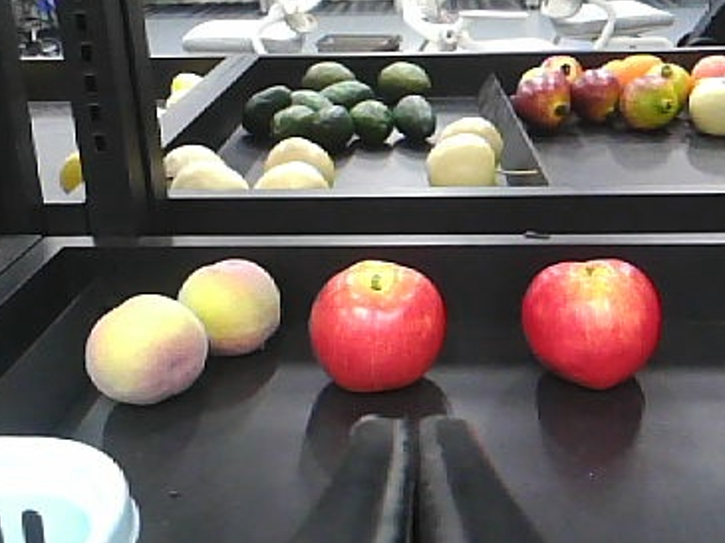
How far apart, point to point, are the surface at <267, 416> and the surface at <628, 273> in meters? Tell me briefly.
I'd say 0.27m.

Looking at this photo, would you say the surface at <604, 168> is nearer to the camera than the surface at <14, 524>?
no

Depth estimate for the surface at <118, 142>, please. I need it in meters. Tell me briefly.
Its depth is about 0.82m.

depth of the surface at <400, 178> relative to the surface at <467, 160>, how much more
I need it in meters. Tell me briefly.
Roughly 0.15m.

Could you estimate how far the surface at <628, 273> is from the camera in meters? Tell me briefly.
Depth: 0.69m.

